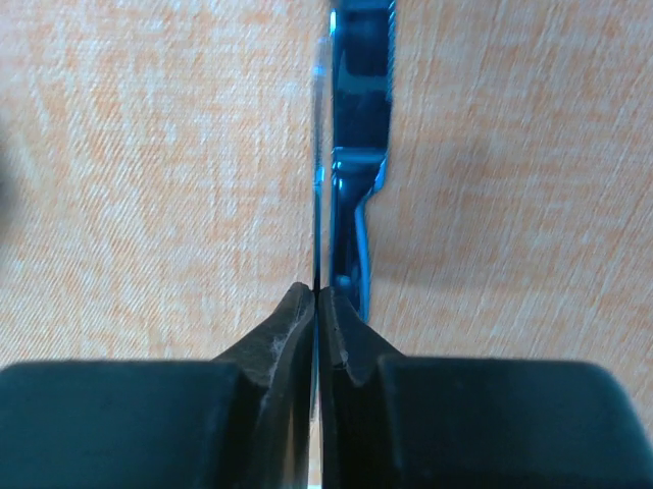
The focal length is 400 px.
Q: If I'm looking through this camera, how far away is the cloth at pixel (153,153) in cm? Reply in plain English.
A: Roughly 14.4 cm.
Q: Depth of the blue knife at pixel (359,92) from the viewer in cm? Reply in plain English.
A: It's 13.1 cm away.
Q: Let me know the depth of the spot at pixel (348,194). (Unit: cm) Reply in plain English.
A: Its depth is about 14.6 cm.
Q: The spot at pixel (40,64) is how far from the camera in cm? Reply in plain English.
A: It's 13.1 cm away.
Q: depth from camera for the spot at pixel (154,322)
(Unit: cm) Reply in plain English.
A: Roughly 18.0 cm.
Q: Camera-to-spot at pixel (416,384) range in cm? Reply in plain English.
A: The spot at pixel (416,384) sits about 3.2 cm away.
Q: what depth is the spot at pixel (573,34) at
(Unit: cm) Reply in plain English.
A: I'd estimate 12.0 cm.
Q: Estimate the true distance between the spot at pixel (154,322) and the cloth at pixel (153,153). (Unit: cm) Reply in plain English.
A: 7.9 cm
